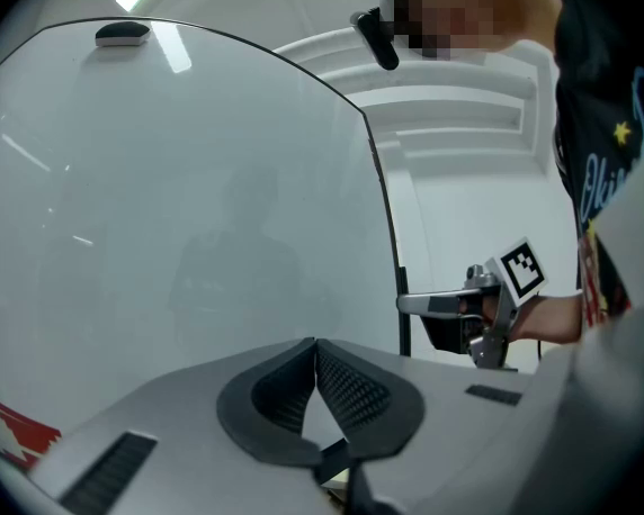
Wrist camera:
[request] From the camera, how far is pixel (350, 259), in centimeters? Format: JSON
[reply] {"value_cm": 29.7}
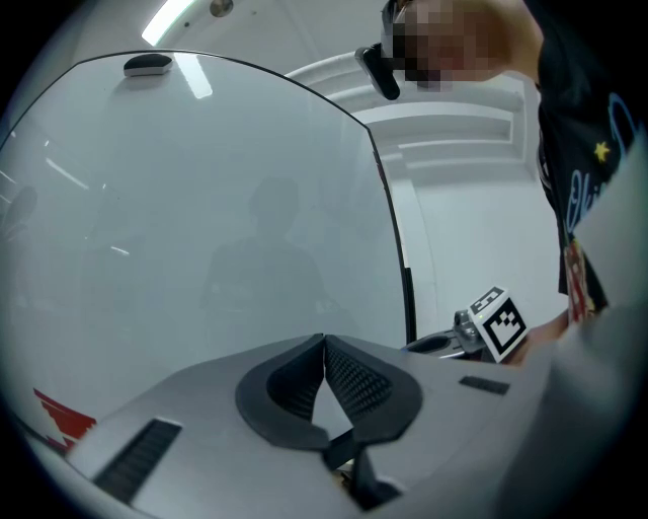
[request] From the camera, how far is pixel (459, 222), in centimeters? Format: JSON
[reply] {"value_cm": 60.1}
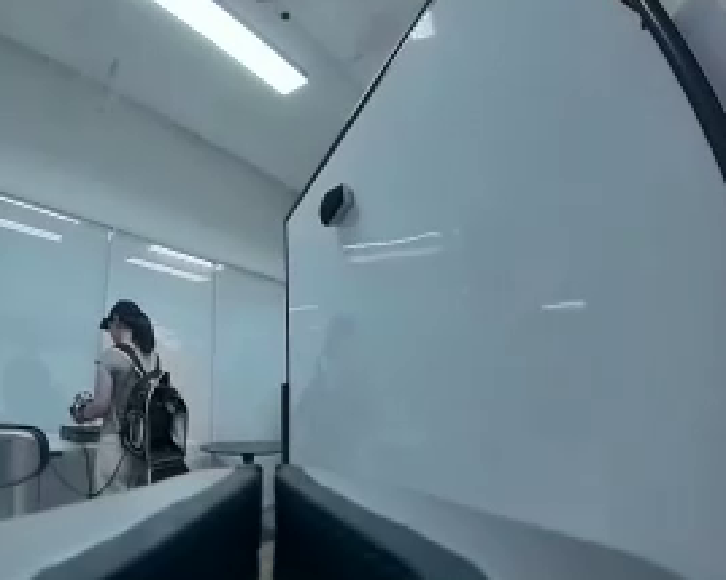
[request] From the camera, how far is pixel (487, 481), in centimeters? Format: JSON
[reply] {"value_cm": 50.2}
